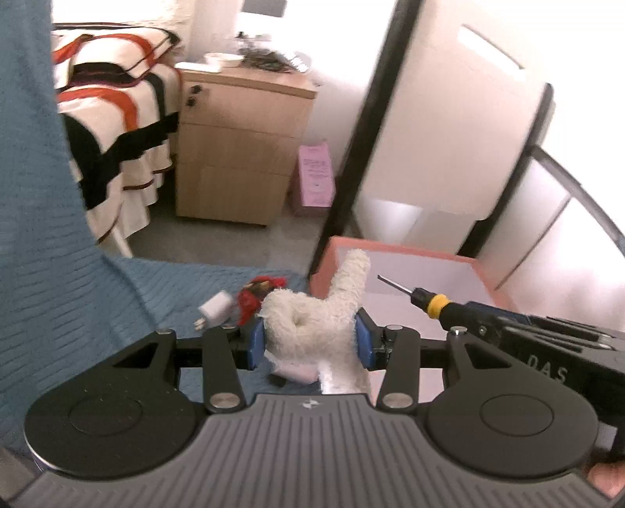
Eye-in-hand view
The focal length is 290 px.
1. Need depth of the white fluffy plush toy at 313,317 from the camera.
13.6 centimetres.
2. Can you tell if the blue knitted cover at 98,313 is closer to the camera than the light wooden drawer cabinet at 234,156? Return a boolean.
True
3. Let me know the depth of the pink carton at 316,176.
127.0 centimetres.
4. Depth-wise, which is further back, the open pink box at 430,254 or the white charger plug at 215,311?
The open pink box.
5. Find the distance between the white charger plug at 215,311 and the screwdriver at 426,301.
27.8 centimetres.
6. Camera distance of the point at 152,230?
99.6 centimetres.
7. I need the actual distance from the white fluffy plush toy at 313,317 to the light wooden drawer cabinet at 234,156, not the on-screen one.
88.6 centimetres.
